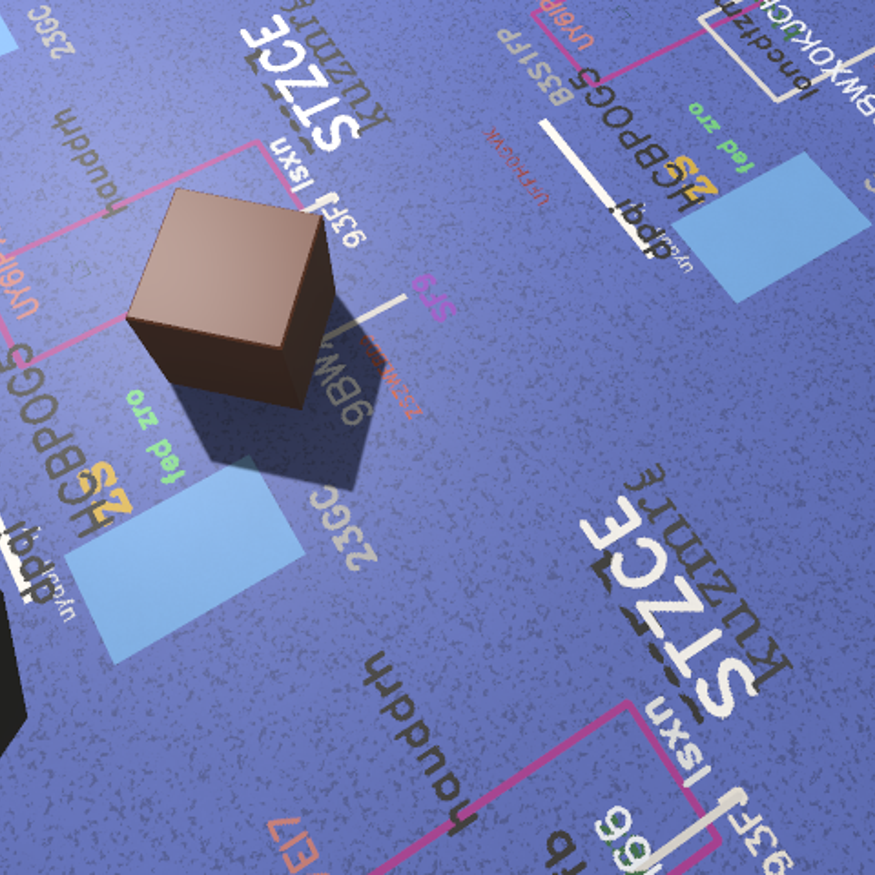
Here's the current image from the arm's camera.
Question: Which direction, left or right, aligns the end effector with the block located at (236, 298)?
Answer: Left

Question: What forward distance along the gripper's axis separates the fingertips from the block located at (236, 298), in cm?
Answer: 10.0 centimeters

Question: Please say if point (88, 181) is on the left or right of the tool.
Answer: Left

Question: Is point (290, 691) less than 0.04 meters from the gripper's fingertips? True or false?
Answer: False

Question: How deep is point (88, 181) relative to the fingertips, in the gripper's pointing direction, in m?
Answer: 0.160 meters

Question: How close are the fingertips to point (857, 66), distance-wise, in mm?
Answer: 233 millimeters

